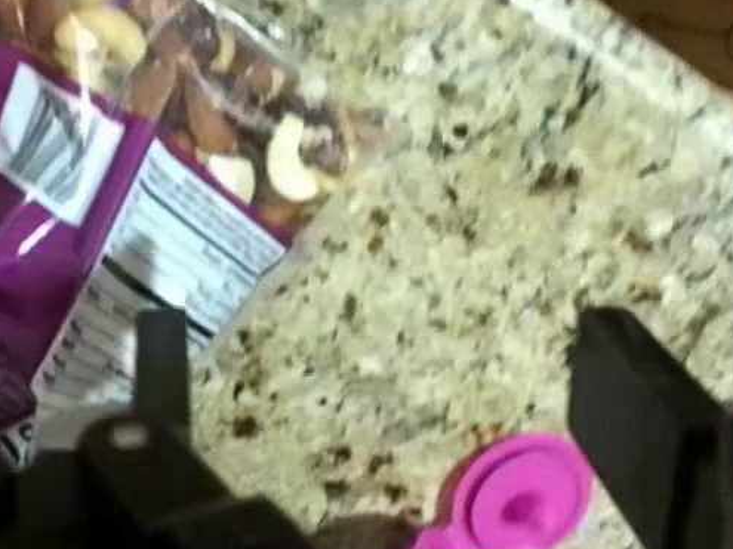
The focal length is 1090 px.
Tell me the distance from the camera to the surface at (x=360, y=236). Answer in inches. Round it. 13
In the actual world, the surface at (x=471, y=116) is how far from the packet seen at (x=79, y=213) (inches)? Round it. 5
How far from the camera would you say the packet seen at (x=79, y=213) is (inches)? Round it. 9
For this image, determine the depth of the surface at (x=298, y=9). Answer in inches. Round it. 12
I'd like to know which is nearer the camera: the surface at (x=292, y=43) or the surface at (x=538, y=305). surface at (x=292, y=43)
